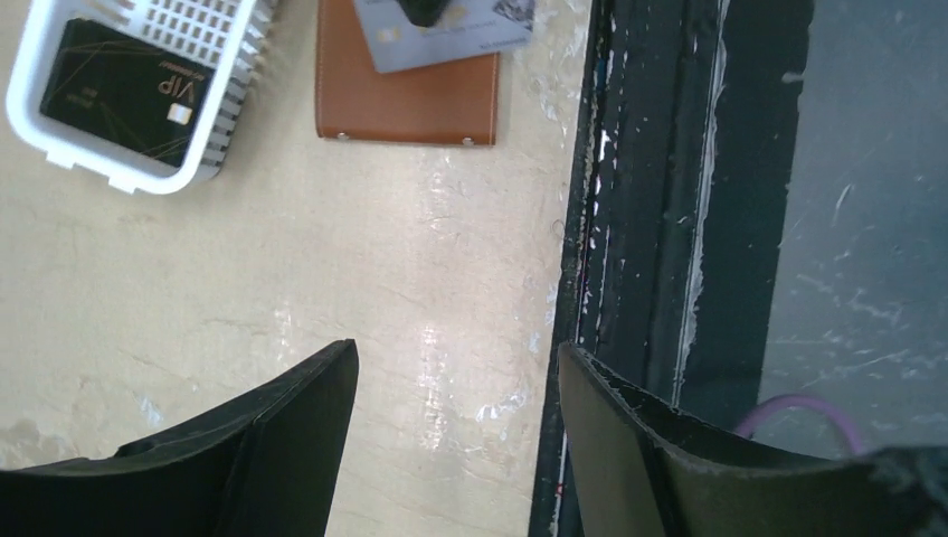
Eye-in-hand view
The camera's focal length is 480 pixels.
If a spotlight sweeping sideways lit the black card at column 126, row 90 first and then the silver VIP card at column 482, row 27, which way was it moving, right or left?
right
Reading the objects left to right like words in a sentence, does the black card at column 126, row 90 come before or after the silver VIP card at column 482, row 27?
before
